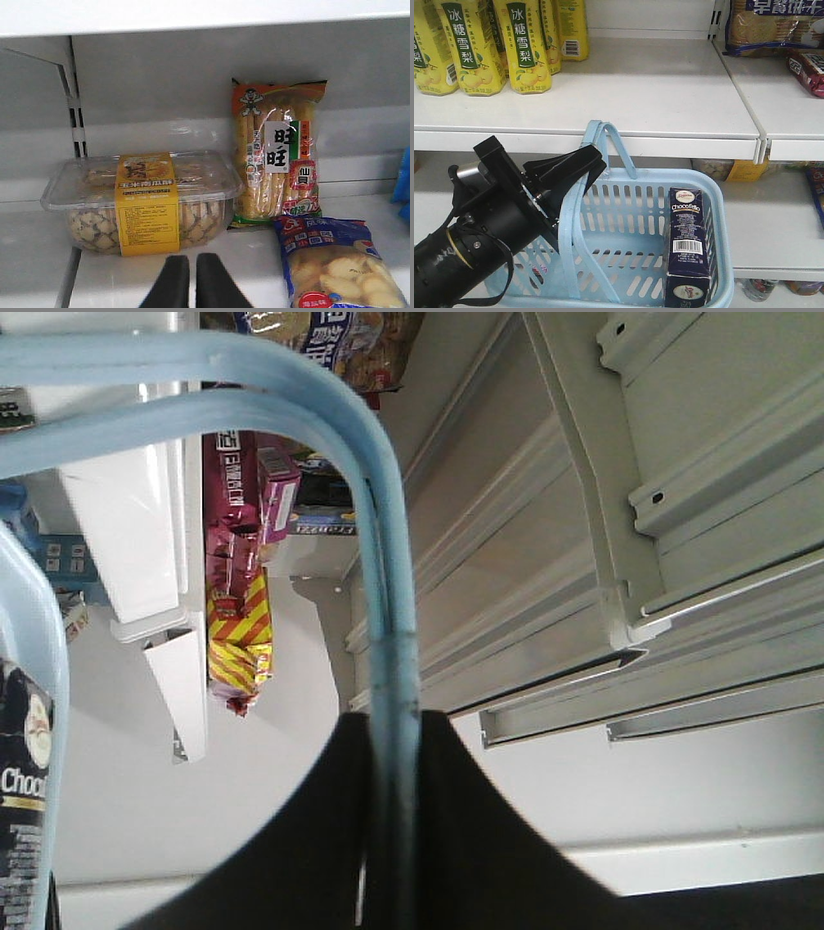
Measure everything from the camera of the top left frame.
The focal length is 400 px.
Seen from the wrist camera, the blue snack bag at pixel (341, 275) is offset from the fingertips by 6.1 inches right.
